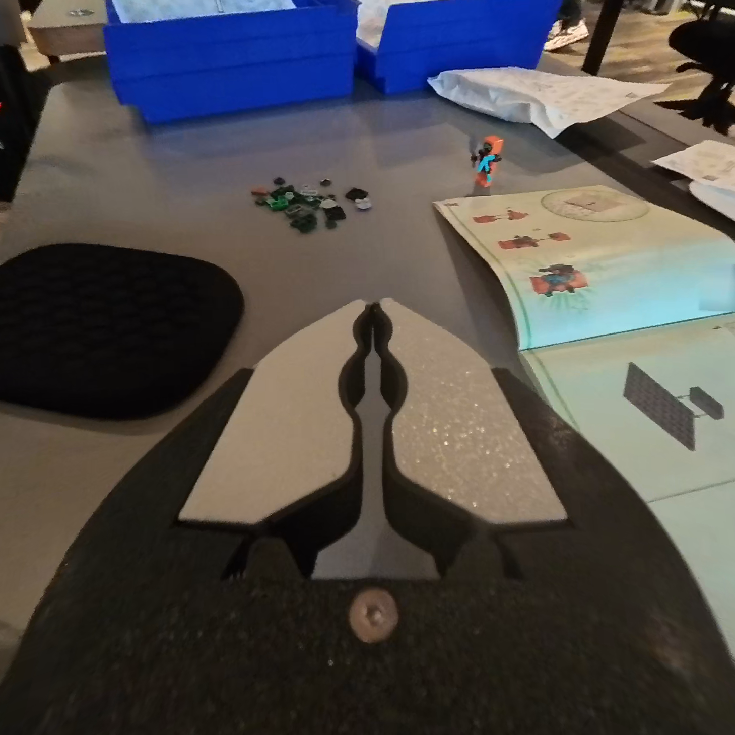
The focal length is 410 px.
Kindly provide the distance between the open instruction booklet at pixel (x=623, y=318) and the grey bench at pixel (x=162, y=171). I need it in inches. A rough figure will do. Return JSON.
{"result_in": 17}
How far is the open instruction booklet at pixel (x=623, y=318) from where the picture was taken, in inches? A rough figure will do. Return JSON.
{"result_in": 10}
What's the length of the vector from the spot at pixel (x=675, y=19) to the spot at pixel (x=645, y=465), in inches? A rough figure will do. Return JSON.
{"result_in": 210}
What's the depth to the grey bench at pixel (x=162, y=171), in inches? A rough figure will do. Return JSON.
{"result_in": 16}
